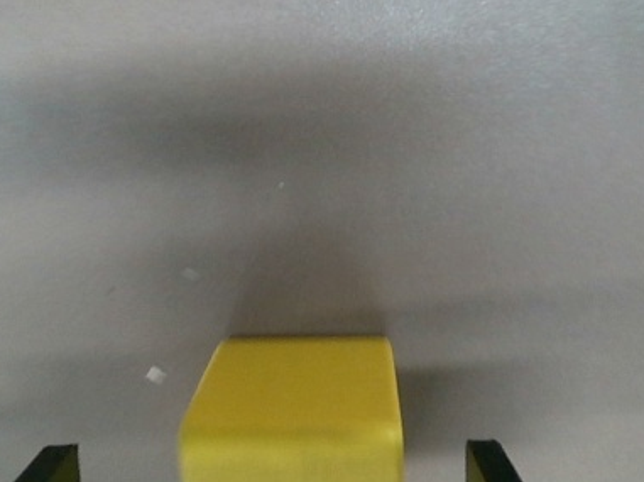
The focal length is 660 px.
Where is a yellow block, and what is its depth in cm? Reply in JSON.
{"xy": [291, 428], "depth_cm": 14.7}
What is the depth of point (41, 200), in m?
0.187
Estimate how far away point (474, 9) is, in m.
0.167
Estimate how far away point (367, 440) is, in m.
0.144
